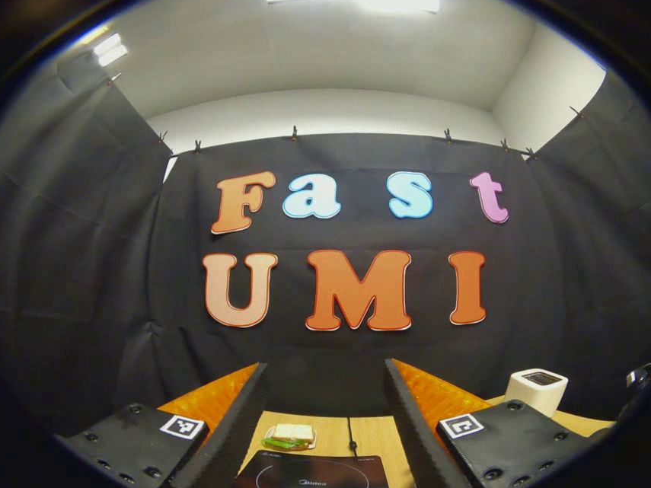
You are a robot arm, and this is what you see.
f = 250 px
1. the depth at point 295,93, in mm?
Roughly 2181 mm from the viewpoint.
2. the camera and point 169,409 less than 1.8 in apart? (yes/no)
No.
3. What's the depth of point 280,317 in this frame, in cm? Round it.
It's 83 cm away.
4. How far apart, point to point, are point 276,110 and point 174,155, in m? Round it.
Straight line: 1.23 m.
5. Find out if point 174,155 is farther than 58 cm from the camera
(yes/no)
Yes.
